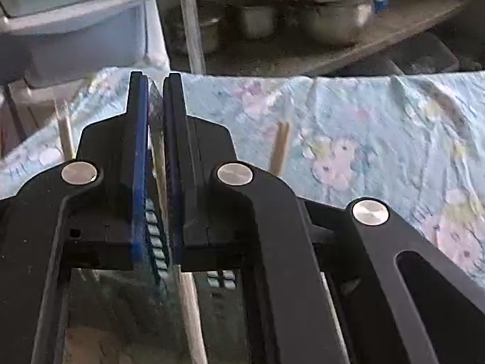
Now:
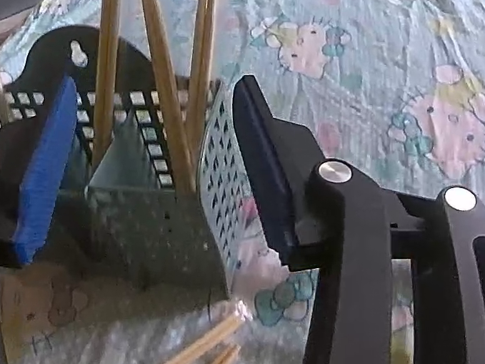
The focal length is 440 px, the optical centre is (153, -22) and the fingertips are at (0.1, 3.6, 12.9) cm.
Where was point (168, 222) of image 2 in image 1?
[216, 300]
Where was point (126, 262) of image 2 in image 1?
[173, 333]
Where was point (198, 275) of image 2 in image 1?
[232, 350]
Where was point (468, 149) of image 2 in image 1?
[463, 263]
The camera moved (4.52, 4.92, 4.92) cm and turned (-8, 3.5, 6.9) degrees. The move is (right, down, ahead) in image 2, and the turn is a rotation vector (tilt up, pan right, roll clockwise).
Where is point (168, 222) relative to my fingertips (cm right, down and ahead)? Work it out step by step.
Match in image 1: (216, 300)
Lens distortion: too large to triangulate
Estimated depth: about 19.7 cm
Right of the camera: about 0.7 cm
Down from the camera: about 12.3 cm
From the fingertips = (right, down, depth) - fingertips = (0.7, 12.3, 19.7) - (0.1, 3.6, 12.9) = (0.6, 8.7, 6.8) cm
Between the fingers? no
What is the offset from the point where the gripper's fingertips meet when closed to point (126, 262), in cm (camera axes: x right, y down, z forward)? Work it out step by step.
Match in image 1: (173, 333)
Lens distortion: too large to triangulate
Estimated depth: about 23.0 cm
Right of the camera: about -1.7 cm
Down from the camera: about 17.4 cm
From the fingertips = (right, down, depth) - fingertips = (-1.7, 17.4, 23.0) - (0.1, 3.6, 12.9) = (-1.8, 13.8, 10.1) cm
Between the fingers? no
